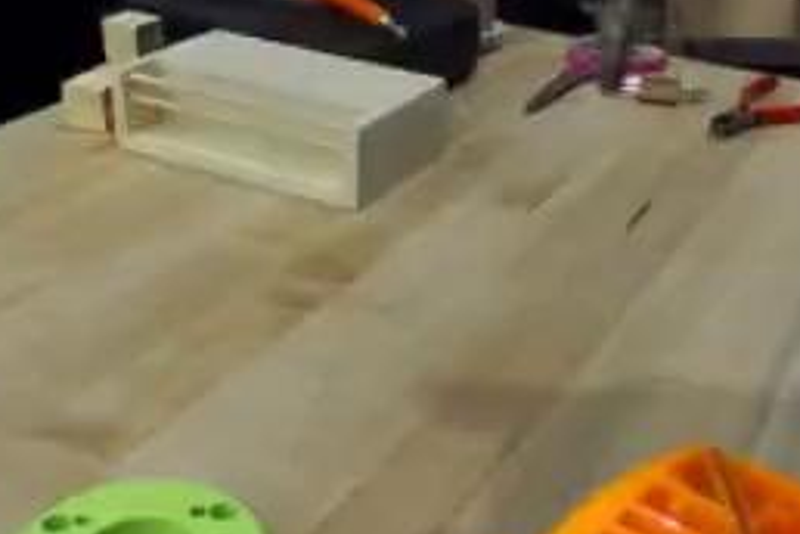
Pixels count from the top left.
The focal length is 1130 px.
**Next: overall length of the wooden box at (305, 122). (Unit: m) Reply in plain English.**
Maybe 0.213 m.

**Tell me the distance from the viewpoint to the wooden box at (305, 122). (Unit: m) Reply in plain English.**
The wooden box at (305, 122) sits about 0.687 m away.

